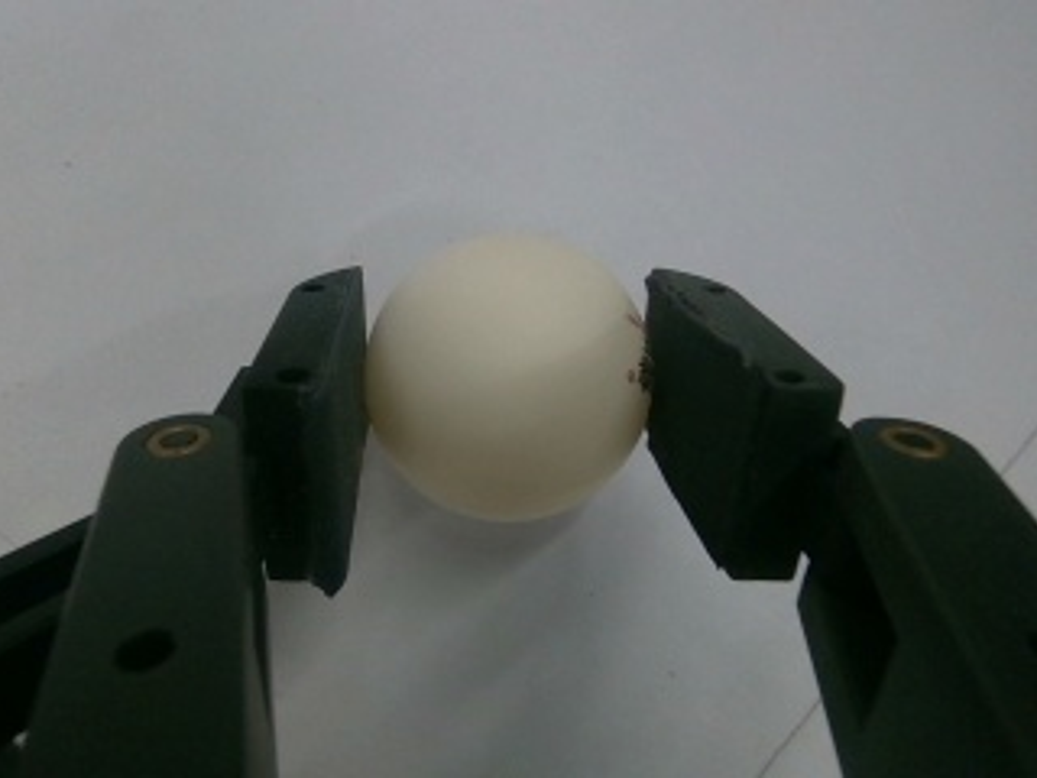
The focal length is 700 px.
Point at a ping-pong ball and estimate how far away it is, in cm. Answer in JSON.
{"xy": [503, 397], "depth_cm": 7.9}
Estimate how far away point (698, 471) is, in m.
0.087
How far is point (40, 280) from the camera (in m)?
0.106
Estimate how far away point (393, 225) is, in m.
0.123
